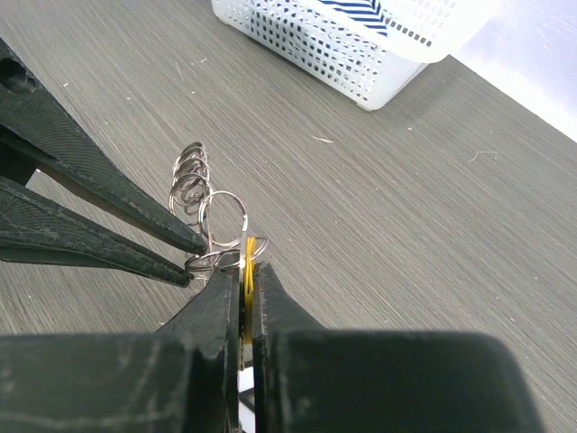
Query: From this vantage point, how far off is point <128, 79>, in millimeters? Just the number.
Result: 436
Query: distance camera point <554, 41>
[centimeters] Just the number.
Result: 56.3
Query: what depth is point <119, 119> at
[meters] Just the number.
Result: 0.397
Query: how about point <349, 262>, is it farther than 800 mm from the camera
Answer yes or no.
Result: No
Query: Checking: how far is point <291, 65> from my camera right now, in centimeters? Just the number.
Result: 52.3
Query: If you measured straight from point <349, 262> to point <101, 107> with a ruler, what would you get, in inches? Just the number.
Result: 11.9
